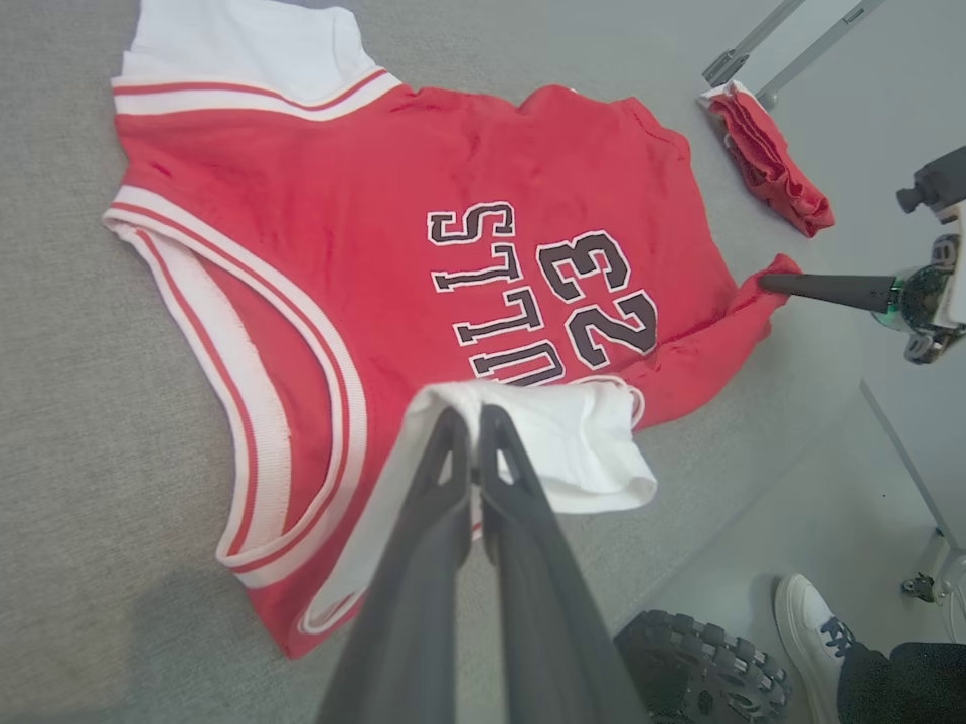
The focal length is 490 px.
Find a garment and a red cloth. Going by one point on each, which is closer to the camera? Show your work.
Garment: at (400, 239), depth ≈ 25.7 cm
Red cloth: at (777, 182), depth ≈ 49.2 cm
Comparison: 25.7 < 49.2
Closer: garment
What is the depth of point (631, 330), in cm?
32.7
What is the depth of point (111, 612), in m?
0.16
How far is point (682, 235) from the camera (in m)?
0.39
